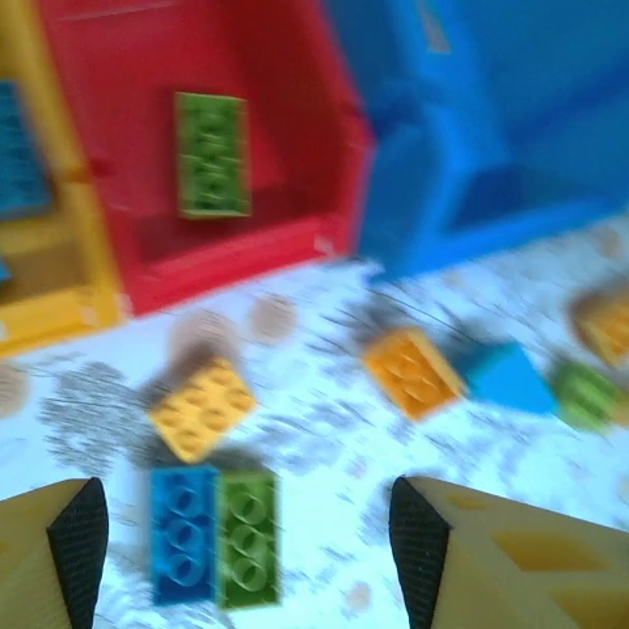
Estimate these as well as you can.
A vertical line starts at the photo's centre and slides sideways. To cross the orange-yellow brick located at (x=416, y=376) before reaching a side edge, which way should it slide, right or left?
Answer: right
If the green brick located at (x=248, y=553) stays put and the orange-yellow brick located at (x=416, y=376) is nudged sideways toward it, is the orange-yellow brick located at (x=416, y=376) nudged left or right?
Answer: left
